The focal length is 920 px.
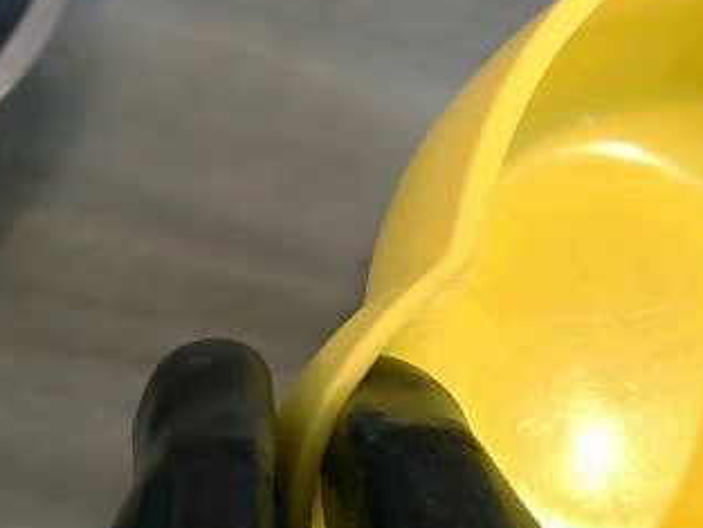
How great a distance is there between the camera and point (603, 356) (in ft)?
0.52

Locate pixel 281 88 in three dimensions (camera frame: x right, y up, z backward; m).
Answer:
(-0.015, 0.036, -0.193)

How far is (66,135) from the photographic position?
0.17 metres

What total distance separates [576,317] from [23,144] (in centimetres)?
10.1

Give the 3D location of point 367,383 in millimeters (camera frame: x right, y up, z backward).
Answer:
(1, -12, -89)

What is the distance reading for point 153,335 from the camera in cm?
15.4

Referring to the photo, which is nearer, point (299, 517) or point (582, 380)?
point (299, 517)

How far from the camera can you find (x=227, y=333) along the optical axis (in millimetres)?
159

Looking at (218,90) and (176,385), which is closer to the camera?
(176,385)

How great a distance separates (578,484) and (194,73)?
107mm

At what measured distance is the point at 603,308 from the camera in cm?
16.0

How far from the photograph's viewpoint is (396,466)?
2.84 inches

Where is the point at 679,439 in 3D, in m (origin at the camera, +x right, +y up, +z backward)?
(0.055, -0.030, -0.162)

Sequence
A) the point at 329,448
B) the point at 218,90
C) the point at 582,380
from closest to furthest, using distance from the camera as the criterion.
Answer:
the point at 329,448
the point at 582,380
the point at 218,90

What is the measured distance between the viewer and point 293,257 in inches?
6.72

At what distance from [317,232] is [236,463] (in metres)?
0.11

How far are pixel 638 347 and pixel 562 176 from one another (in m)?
0.03

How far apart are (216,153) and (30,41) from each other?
0.154ft

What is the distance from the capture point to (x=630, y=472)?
0.16 meters

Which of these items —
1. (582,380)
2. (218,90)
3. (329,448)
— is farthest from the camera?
(218,90)

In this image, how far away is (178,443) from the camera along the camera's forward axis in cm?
7.4

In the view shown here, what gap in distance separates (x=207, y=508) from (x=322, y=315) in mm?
99
